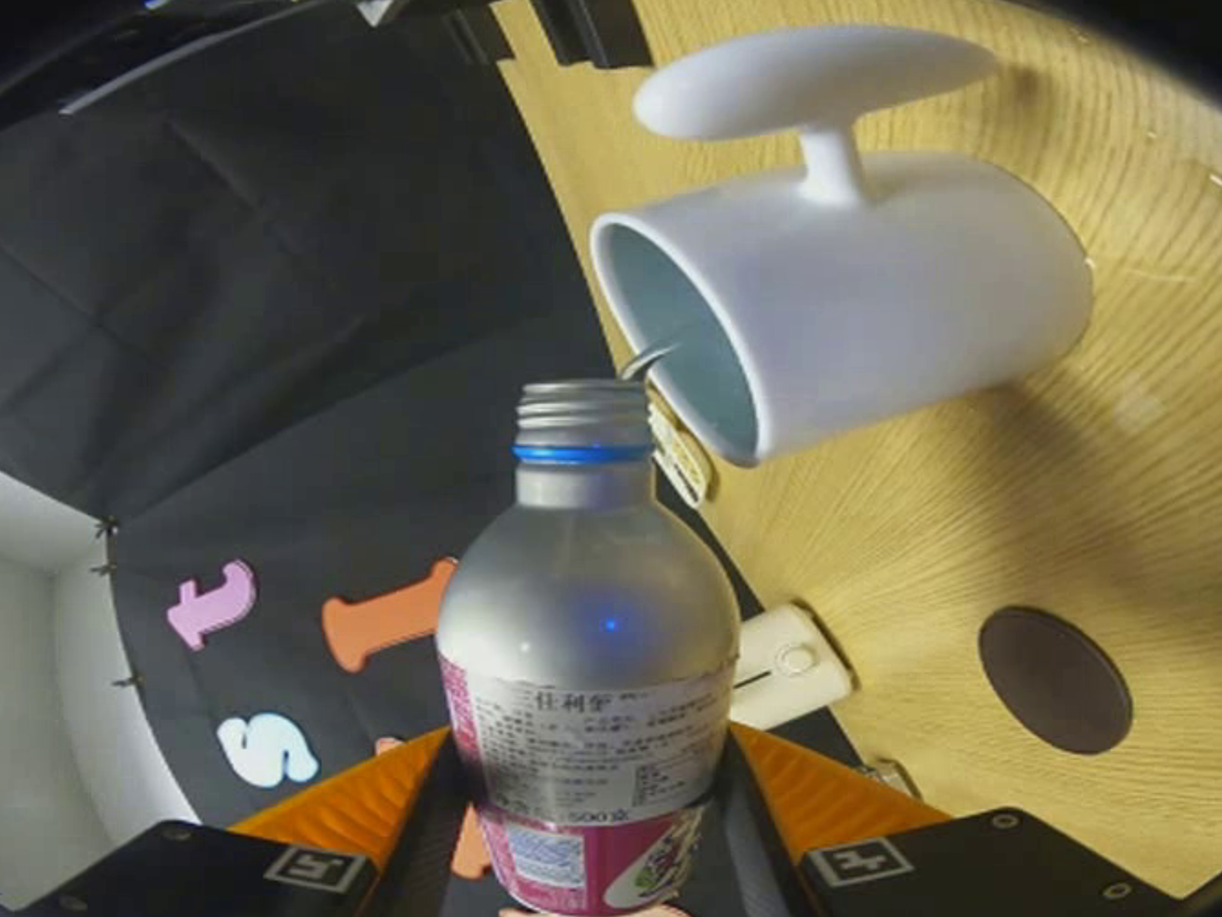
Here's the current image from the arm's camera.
From the camera's view, relative to the bottle, the white mug is on the right.
For the bottle versus the white mug in the camera frame, the vertical direction is down.
